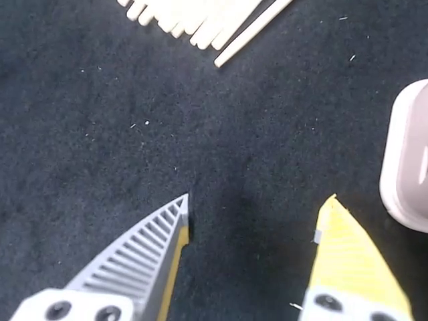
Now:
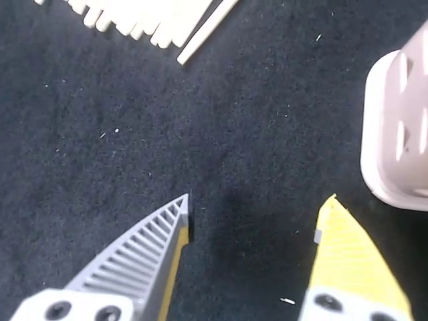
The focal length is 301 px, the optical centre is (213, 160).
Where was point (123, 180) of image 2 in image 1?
[148, 171]
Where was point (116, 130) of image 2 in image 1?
[147, 122]
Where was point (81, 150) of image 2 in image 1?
[110, 137]
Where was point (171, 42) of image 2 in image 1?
[210, 44]
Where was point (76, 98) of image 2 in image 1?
[111, 87]
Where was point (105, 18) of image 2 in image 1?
[148, 13]
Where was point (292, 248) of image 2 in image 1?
[306, 256]
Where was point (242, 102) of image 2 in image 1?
[272, 110]
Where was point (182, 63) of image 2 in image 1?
[218, 65]
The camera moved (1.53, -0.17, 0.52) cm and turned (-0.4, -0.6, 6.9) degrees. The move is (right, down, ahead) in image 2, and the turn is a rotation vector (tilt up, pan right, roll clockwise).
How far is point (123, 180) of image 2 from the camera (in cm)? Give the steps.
In image 1: (148, 171)
Lens distortion: small
Corrected for the turn = (148, 171) rotated by (0.4, 0.6, -6.9) degrees = (153, 176)
Disparity in x = 153 − 123 = 30 px
Pixels from centre = 153 − 213 = -60 px
Depth = (focal length × move right − pixels from centre × move ahead) / disparity = (301 × 1.53 − (-60) × 0.52) / 30 = (460.53 − (-31.2)) / 30 = 491.73 / 30 = 16.4 cm
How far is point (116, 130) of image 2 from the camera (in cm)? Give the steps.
In image 1: (147, 122)
Lens distortion: small
Corrected for the turn = (147, 122) rotated by (0.4, 0.6, -6.9) degrees = (146, 128)
Disparity in x = 146 − 116 = 30 px
Pixels from centre = 146 − 213 = -67 px
Depth = (focal length × move right − pixels from centre × move ahead) / disparity = (301 × 1.53 − (-67) × 0.52) / 30 = (460.53 − (-34.84)) / 30 = 495.37 / 30 = 16.5 cm
